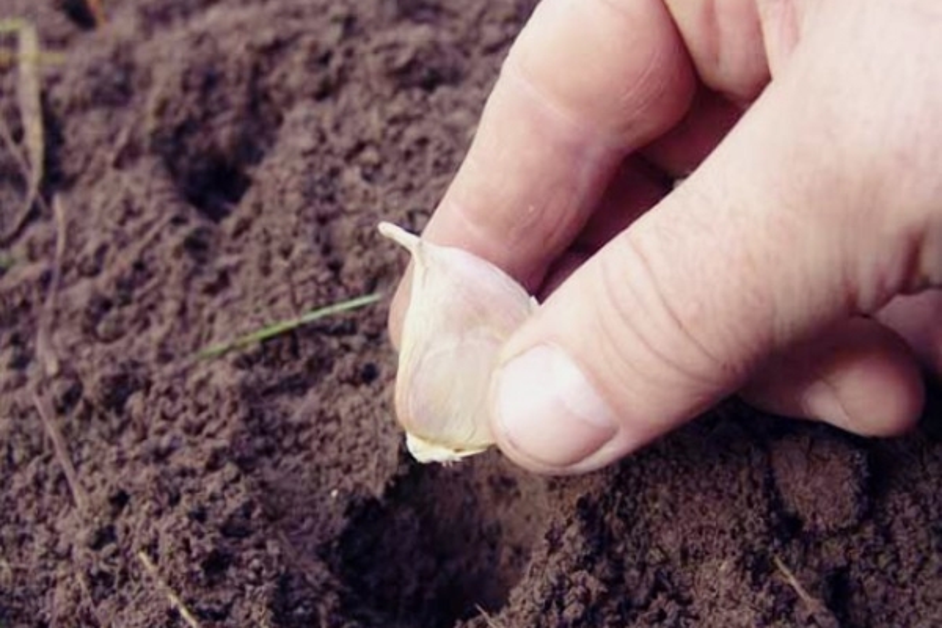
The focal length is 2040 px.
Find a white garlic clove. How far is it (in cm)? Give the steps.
Pixel: (452, 346)
Edge pixels: (443, 459), (459, 248)
Apparent span = √((459 − 443)² + (459 − 248)²) = 212 px
True span ≈ 2.7 cm
Distance from the camera = focal length × true span / apparent span = 2040 × 2.7 / 212 = 26.0 cm
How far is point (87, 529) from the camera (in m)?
0.278
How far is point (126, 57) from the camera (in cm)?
35.5
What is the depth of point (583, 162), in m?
0.293
